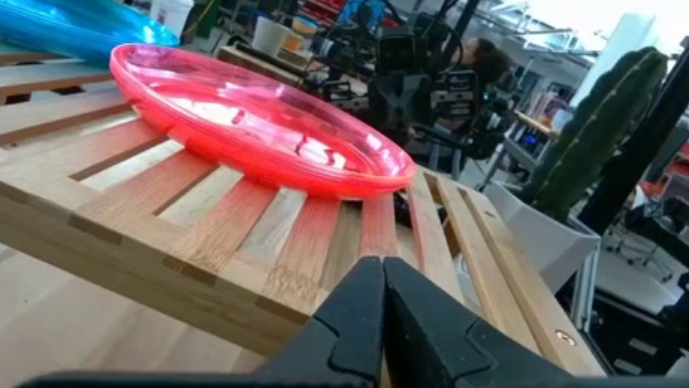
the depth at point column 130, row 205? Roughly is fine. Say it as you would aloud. One hundred forty-eight millimetres
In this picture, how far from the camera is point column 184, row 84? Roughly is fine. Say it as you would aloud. Two hundred sixty-one millimetres
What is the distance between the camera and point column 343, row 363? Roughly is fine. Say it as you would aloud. Sixty-one millimetres
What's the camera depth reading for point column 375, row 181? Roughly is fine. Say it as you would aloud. Two hundred seventeen millimetres
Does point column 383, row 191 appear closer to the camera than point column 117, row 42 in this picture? Yes
